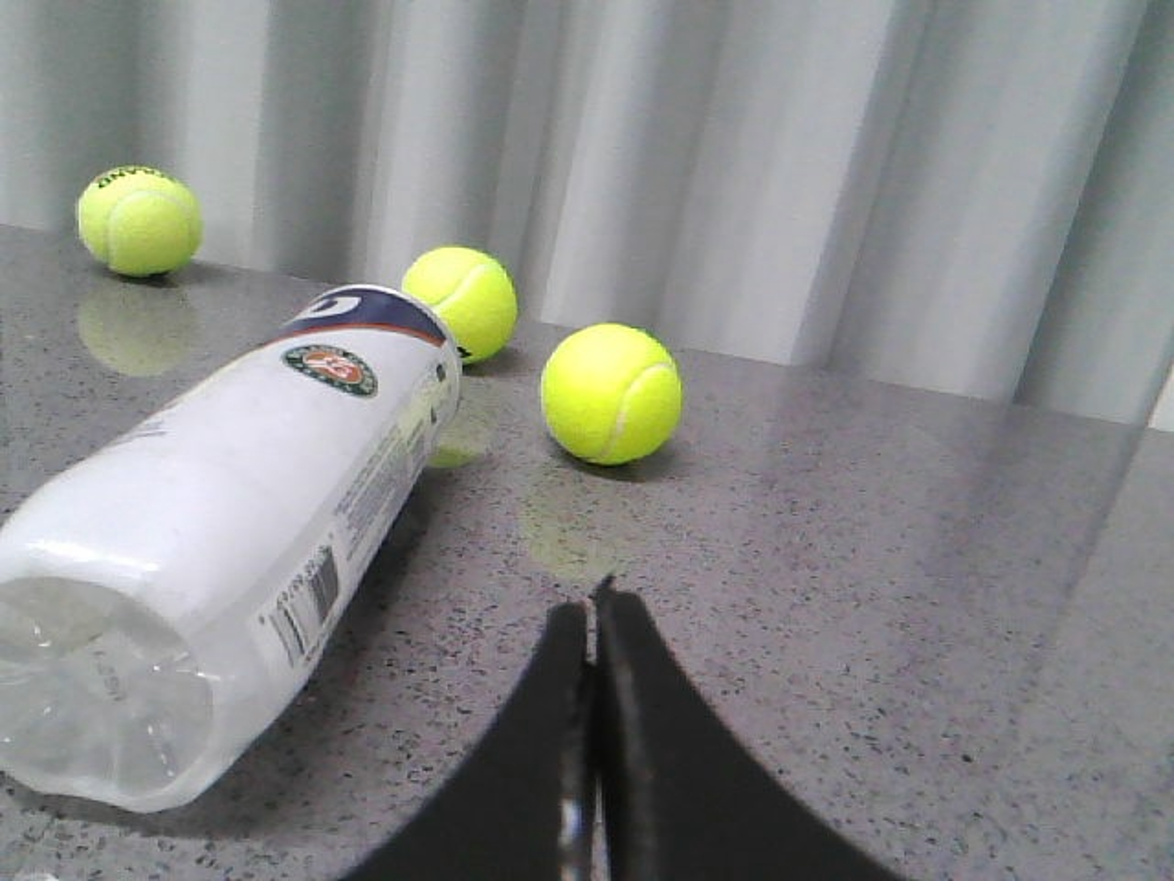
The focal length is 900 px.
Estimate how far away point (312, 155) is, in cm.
63.5
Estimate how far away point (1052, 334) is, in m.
0.69
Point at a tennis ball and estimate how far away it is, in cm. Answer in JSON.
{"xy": [140, 224], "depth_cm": 53.8}
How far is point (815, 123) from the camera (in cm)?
61.4
